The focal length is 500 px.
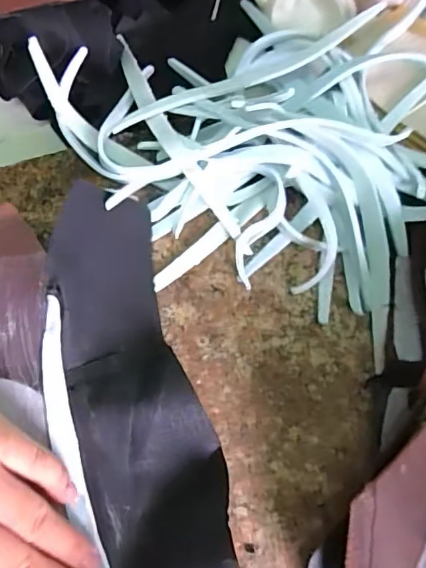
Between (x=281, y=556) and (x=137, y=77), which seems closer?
(x=281, y=556)

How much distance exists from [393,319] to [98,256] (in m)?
0.177

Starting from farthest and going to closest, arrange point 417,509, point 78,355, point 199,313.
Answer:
1. point 199,313
2. point 78,355
3. point 417,509

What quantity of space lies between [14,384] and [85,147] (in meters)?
0.161

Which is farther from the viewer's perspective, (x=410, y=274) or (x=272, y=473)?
(x=410, y=274)

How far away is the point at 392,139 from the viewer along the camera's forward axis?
31.6 cm

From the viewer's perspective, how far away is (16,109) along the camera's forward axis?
0.363m

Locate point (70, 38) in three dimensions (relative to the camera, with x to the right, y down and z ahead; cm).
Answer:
(-9.8, -16.9, 31.7)

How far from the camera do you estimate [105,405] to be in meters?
0.271

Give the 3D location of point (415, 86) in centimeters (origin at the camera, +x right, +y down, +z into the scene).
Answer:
(14.1, -14.0, 35.3)

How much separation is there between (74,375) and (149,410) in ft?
0.147

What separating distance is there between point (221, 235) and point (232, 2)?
0.211 m

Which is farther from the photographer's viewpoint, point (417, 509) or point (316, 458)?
point (316, 458)

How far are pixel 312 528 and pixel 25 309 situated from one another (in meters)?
0.190

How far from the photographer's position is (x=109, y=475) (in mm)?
272

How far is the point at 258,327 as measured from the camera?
316 mm

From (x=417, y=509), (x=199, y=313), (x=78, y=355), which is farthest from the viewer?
(x=199, y=313)

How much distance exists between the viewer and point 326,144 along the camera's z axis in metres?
0.311

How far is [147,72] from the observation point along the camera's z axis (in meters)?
0.349

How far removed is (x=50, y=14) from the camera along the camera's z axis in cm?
31.0

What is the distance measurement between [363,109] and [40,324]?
10.20 inches

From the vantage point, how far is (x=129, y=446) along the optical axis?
0.901ft

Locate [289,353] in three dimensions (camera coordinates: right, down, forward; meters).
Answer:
(0.044, 0.039, 0.315)
